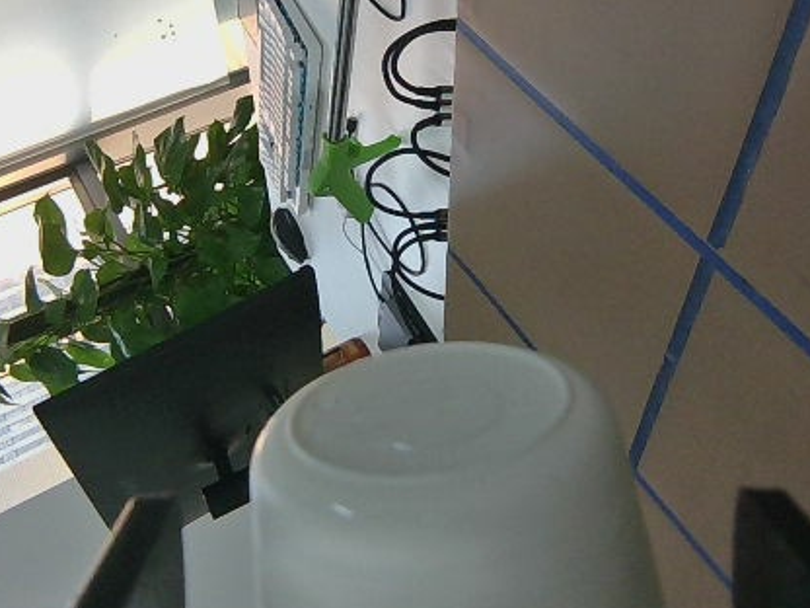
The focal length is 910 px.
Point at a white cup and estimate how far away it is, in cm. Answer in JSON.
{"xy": [444, 497], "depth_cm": 12.9}
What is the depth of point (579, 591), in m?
0.133
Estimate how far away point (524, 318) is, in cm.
71.1
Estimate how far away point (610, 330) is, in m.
0.599
